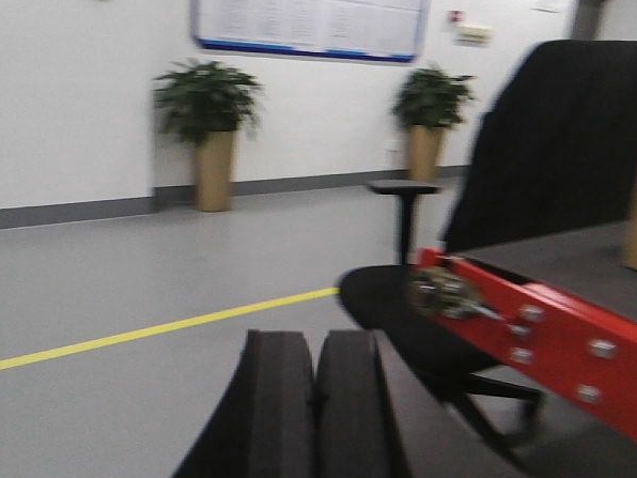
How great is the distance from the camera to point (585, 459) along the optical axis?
4.724 feet

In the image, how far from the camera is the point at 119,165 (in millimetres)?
3215

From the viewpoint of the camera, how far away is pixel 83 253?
2577 mm

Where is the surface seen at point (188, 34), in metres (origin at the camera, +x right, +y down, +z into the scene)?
(-0.802, -1.264, 3.238)

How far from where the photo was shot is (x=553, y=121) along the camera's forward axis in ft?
4.047

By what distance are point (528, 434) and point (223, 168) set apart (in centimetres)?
242.8

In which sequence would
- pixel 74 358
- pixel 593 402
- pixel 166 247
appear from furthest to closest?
pixel 166 247, pixel 74 358, pixel 593 402

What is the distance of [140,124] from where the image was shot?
3231 mm

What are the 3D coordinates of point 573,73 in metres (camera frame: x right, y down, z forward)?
(0.532, -0.347, 1.106)

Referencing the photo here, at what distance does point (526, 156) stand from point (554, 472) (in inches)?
32.05

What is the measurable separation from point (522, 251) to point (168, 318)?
1.542m

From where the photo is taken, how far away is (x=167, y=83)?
3255 millimetres

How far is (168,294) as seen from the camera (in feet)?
7.274

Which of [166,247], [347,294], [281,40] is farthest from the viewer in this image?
[281,40]

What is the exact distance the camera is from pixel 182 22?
126.09 inches

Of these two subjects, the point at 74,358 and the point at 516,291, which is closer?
the point at 516,291

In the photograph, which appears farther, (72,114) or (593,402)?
(72,114)

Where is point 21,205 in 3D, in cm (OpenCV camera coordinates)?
(-168.9, -19.0, 300.8)

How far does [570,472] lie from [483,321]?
1.021 meters

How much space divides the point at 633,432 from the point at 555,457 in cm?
105.8

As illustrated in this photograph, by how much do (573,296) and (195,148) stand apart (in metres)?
3.012

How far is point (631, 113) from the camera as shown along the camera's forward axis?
4.011ft
